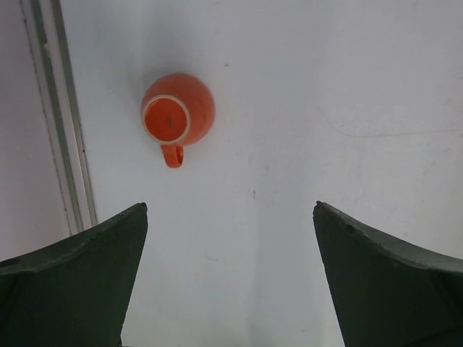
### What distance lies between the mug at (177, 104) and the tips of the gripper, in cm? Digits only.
10.0

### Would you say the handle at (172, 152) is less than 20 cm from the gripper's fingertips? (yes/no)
Yes.

